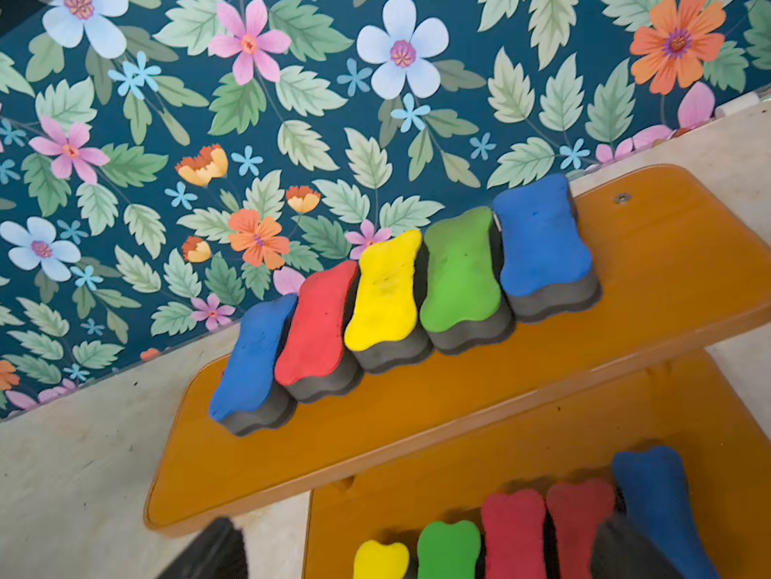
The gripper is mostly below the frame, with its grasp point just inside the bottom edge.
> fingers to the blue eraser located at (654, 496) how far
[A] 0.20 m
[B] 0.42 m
[A] 0.20 m
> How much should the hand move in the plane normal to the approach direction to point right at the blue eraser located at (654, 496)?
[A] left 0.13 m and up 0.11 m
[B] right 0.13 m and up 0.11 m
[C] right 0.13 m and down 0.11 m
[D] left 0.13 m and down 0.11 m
[C] right 0.13 m and down 0.11 m
